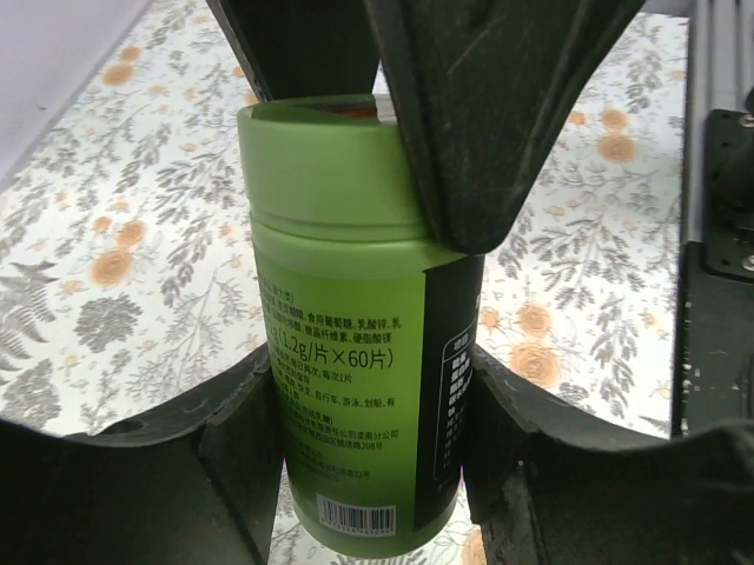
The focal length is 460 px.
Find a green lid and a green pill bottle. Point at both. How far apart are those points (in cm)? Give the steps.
Green lid: pixel (323, 159), depth ≈ 7.1 cm
Green pill bottle: pixel (370, 306), depth ≈ 8.3 cm
Difference in the image plane ≈ 2.4 cm
Depth difference = 8.3 − 7.1 = 1.2 cm
Total distance = √(difference in the image plane² + depth difference²) = √(2.4² + 1.2²) = 2.7 cm
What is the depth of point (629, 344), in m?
0.39
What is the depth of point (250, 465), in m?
0.10
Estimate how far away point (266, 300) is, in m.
0.10
